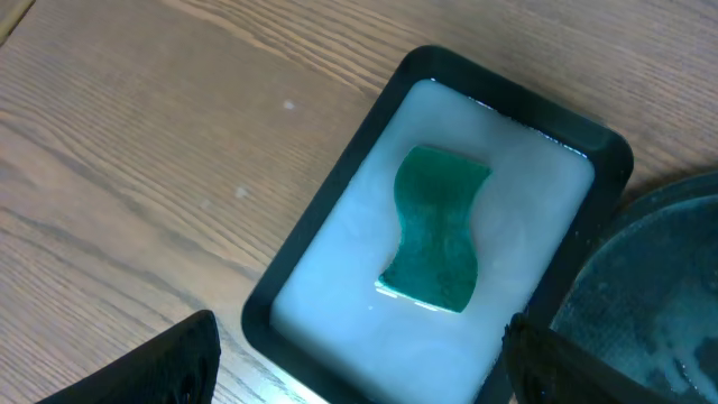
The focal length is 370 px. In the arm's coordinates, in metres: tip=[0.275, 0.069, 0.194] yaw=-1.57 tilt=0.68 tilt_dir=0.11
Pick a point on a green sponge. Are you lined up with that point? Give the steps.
Green sponge: at (430, 274)
Spot straight below the gripper: (380, 299)
Offset right in the picture ≈ 0.036 m
Offset up in the picture ≈ 0.019 m
Picture right, in the arm's axes = (cos(yaw), sin(yaw)) = (cos(-1.57), sin(-1.57)) = (0.001, -1.000)
Picture up, in the arm's axes = (-sin(yaw), cos(yaw)) = (1.000, 0.001)
Move = offset right × picture right + offset up × picture up = 0.036 × (0.001, -1.000) + 0.019 × (1.000, 0.001) = (0.019, -0.036) m
Goal = tip + move = (0.275, 0.069) + (0.019, -0.036) = (0.294, 0.033) m
Length of the move = √(0.019² + (-0.036)²) = 0.041 m
Lined up (within 0.02 m)? 0.041 ≥ 0.02, so no
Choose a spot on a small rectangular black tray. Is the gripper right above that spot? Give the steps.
Small rectangular black tray: at (432, 62)
Spot straight below the gripper: (380, 299)
Offset right in the picture ≈ 0.042 m
Offset up in the picture ≈ 0.188 m
Picture right, in the arm's axes = (cos(yaw), sin(yaw)) = (cos(-1.57), sin(-1.57)) = (0.001, -1.000)
Picture up, in the arm's axes = (-sin(yaw), cos(yaw)) = (1.000, 0.001)
Move = offset right × picture right + offset up × picture up = 0.042 × (0.001, -1.000) + 0.188 × (1.000, 0.001) = (0.188, -0.042) m
Goal = tip + move = (0.275, 0.069) + (0.188, -0.042) = (0.463, 0.027) m
Length of the move = √(0.188² + (-0.042)²) = 0.193 m
Lined up (within 0.02 m)? 0.193 ≥ 0.02, so no
